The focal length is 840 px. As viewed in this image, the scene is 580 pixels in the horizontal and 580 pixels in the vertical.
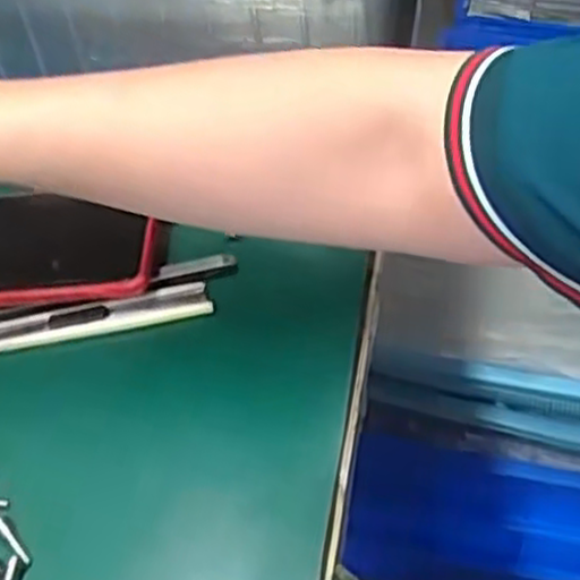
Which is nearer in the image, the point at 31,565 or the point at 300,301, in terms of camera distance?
the point at 31,565

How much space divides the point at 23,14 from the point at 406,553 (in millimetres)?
744

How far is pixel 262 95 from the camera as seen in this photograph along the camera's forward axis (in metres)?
0.326

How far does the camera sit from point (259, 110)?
326 mm

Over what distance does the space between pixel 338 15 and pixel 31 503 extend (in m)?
0.291

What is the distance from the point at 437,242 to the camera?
1.079ft

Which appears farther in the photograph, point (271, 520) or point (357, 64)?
point (271, 520)

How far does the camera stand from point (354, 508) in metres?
0.964

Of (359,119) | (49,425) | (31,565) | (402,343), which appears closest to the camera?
(359,119)

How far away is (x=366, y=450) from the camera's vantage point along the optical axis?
2.905 feet

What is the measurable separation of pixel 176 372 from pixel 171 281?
0.173ft

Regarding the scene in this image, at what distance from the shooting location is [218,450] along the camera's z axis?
390 mm

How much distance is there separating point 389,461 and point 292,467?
1.756 ft

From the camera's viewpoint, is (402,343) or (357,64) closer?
(357,64)

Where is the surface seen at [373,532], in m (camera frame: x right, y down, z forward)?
(0.096, 0.273, 0.982)

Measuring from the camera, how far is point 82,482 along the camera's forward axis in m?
0.381

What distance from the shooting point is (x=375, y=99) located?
0.320 m

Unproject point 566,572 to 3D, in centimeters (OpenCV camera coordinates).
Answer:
(30.9, 31.2, 95.2)

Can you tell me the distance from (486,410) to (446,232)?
1.634 ft

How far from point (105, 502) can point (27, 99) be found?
0.172 meters

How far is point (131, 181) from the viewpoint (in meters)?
0.347

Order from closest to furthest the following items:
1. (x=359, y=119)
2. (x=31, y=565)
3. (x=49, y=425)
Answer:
1. (x=359, y=119)
2. (x=31, y=565)
3. (x=49, y=425)

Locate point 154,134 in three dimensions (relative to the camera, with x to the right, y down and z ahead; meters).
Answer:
(-0.054, -0.062, 0.333)
